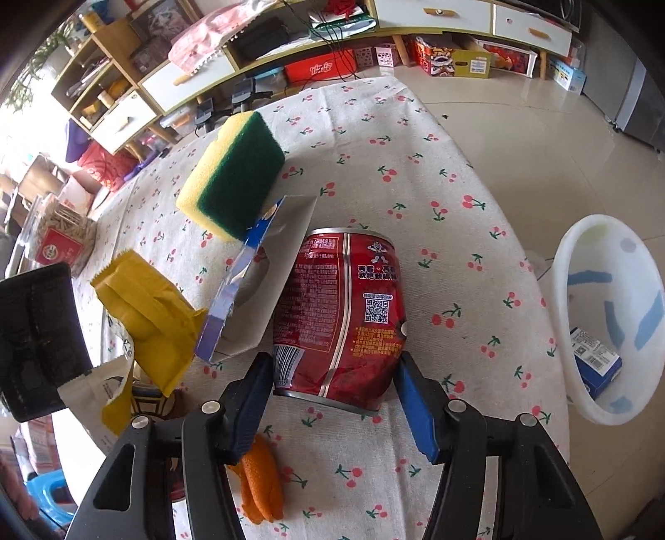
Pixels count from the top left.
please estimate depth for point [294, 166]
Answer: ~19.6 cm
please estimate depth for the dented red can at [345, 316]
Answer: ~10.6 cm
please estimate depth for the yellow wrapper at [146, 316]
Answer: ~11.7 cm
please estimate depth for the blue-edged card package at [258, 283]
Answer: ~10.9 cm
please estimate depth for the yellow-green sponge at [233, 183]
Answer: ~15.0 cm
please estimate depth for point [462, 421]
Answer: ~6.5 cm
